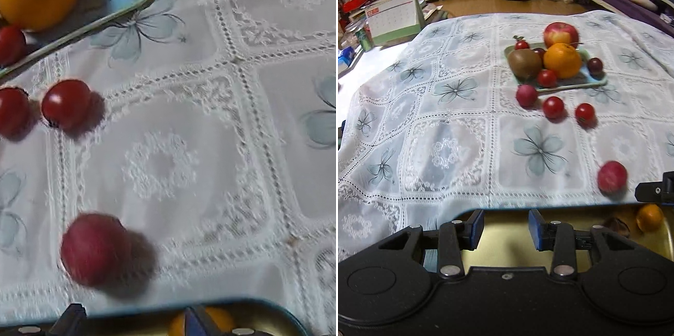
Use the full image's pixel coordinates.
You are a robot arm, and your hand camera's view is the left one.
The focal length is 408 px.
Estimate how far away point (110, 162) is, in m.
0.265
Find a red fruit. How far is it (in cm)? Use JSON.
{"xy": [94, 254], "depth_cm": 21.5}
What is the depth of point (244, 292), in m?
0.220
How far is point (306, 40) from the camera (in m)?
0.257
